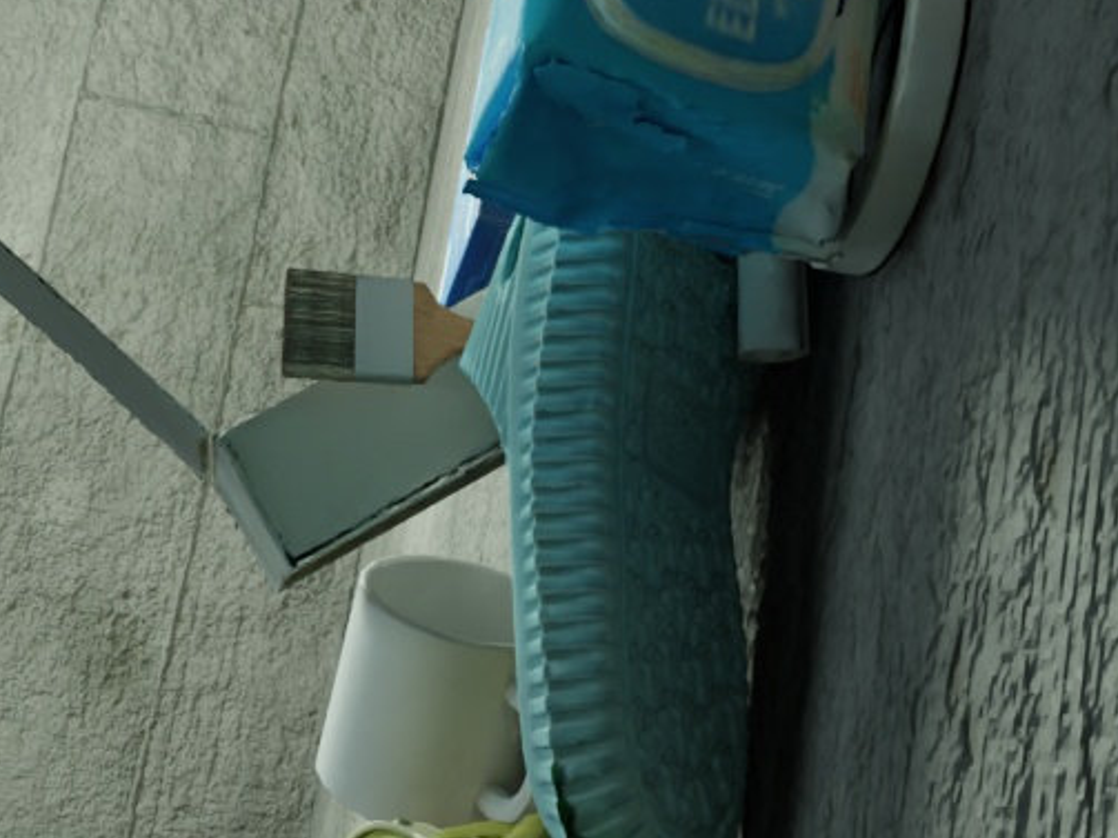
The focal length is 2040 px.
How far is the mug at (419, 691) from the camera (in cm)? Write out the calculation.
Edges: (417, 556), (417, 824)
Physical size: about 11.4 cm
Apparent size = 824 - 556 = 268 px
Distance from the camera = focal length * physical size / apparent size = 2040 * 11.4 / 268 = 86.8 cm
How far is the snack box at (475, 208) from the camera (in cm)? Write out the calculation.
Edges: (494, 24), (450, 306)
Physical size: about 17.8 cm
Apparent size = sqrt((494 - 450)^2 + (306 - 24)^2) = 285 px
Distance from the camera = focal length * physical size / apparent size = 2040 * 17.8 / 285 = 127.4 cm
